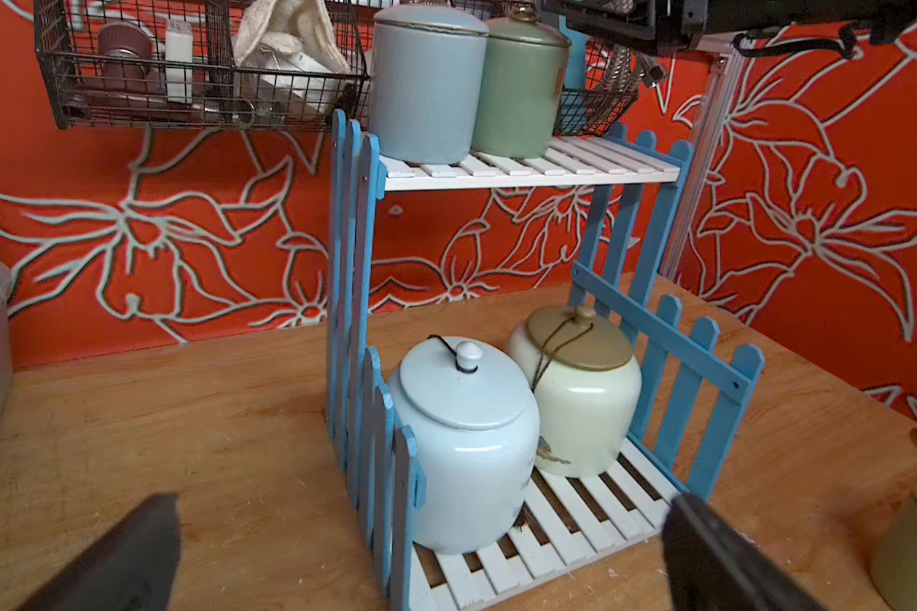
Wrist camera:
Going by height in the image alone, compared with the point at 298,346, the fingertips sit lower.
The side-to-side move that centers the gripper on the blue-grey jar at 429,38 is 0.9 centimetres right.
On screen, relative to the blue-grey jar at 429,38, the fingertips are lower.
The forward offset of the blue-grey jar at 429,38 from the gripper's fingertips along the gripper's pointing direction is 25.6 centimetres.
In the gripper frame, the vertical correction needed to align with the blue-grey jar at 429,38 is 5.5 centimetres up.
